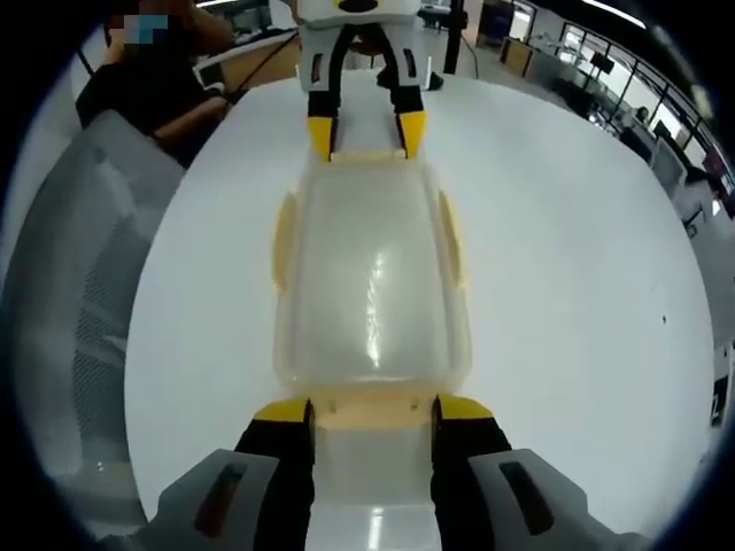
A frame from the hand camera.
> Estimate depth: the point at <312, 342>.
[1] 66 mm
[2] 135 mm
[2]
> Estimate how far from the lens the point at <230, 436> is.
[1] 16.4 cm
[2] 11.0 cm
[2]
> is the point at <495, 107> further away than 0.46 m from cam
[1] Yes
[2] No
[2]
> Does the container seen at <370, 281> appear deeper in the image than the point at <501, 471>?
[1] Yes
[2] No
[1]
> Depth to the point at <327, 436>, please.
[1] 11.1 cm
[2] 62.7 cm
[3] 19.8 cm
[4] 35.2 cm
[1]
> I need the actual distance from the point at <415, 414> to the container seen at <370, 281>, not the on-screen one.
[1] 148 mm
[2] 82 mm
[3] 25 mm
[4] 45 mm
[2]
